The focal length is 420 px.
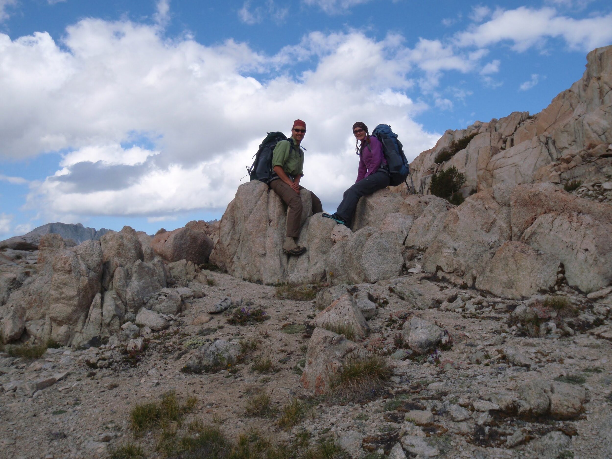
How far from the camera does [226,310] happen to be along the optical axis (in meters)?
9.42

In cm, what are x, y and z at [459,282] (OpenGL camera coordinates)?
(315, -109, -872)

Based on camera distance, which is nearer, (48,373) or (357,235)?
(48,373)

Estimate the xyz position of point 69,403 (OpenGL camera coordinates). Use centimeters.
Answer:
(-340, -251, -611)

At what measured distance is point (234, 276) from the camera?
12.2m

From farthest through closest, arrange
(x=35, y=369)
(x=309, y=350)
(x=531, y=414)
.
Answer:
(x=35, y=369), (x=309, y=350), (x=531, y=414)

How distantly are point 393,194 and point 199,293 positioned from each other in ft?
20.5

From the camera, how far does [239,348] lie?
7.35m

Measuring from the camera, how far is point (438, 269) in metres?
9.24

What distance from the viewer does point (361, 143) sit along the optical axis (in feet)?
41.1

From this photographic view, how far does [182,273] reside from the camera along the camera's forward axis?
37.3 feet

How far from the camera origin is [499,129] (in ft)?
154

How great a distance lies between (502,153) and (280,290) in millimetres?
32434

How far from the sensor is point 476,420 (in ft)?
14.2

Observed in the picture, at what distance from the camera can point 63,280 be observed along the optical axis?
29.0 ft

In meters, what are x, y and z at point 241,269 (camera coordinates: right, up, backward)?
(-1.83, -1.15, -12.09)

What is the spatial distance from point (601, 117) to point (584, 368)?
30110mm

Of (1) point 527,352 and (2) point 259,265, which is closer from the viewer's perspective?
(1) point 527,352

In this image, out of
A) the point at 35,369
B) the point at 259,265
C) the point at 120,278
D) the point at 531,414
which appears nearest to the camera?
the point at 531,414

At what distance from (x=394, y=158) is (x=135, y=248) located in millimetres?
7399

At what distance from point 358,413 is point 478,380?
5.11 feet

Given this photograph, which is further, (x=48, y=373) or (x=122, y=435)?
(x=48, y=373)

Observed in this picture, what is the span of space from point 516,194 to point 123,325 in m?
8.58
